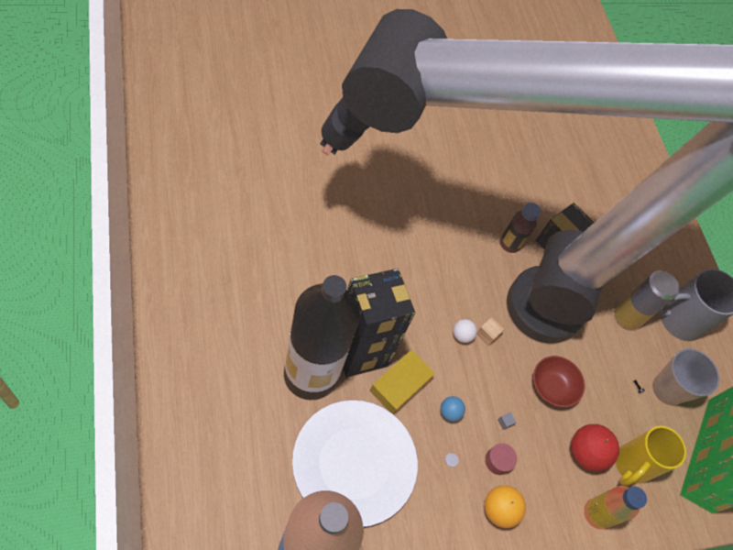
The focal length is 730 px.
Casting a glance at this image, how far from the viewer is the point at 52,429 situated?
1819 millimetres

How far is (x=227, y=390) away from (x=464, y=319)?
1.332 ft

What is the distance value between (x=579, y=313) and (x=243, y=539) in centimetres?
61.7

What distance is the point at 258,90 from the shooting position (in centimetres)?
142.9

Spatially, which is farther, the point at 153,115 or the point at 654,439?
the point at 153,115

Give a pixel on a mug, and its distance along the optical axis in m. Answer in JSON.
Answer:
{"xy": [693, 312], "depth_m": 1.248}

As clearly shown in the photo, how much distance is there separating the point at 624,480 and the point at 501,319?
32.6 centimetres

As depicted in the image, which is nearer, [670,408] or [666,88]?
[666,88]

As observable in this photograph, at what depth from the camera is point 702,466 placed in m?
1.155

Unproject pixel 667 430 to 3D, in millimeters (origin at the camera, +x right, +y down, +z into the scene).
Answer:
(461, 238, 1121)

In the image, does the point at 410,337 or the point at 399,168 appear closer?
the point at 410,337

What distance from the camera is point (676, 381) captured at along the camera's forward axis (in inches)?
46.33

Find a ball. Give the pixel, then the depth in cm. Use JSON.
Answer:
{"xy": [453, 409], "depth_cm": 114.2}

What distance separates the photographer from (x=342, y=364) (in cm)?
106.4

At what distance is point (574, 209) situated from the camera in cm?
131.9

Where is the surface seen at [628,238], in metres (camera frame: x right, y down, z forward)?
(0.361, -0.050, 1.010)

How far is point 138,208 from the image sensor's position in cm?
126.3

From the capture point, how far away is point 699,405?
4.130 ft

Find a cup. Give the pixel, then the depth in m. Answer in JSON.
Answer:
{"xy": [689, 375], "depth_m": 1.248}

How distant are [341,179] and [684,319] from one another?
0.659 metres
